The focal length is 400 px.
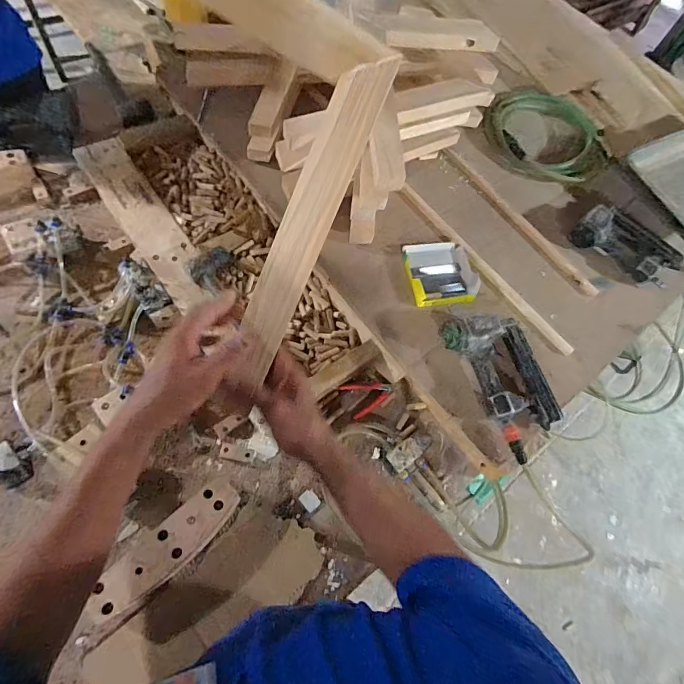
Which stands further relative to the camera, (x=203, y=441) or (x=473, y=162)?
(x=473, y=162)

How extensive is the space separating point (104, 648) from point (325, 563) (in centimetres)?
36.0

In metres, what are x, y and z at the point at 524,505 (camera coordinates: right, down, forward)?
(0.742, 0.666, 1.643)

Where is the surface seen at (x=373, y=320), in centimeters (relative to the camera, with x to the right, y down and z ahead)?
(6.3, -4.4, 81.4)

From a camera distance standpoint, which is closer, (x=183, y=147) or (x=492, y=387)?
(x=492, y=387)

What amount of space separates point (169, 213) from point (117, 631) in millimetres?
790

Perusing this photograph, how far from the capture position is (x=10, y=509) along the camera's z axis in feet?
2.255

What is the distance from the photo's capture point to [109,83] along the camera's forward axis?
1074 millimetres

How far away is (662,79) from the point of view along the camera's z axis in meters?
1.208

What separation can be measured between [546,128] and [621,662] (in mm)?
1788

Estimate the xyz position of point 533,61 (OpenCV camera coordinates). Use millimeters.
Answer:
(555, -815, 1173)

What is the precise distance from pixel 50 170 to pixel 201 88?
405 millimetres

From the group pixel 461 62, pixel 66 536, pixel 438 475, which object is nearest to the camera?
pixel 66 536

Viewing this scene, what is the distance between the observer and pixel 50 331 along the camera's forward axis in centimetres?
81.0

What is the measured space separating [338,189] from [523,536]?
5.390 ft

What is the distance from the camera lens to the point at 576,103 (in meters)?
1.102

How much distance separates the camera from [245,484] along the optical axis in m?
0.751

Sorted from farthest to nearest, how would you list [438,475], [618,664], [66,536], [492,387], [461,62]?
1. [618,664]
2. [461,62]
3. [438,475]
4. [492,387]
5. [66,536]

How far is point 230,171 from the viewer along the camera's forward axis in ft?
3.156

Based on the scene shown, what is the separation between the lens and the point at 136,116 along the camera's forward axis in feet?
3.382

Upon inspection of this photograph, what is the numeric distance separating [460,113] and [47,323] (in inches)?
39.09

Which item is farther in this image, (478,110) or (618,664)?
(618,664)

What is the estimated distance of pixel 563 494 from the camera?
165.1 cm
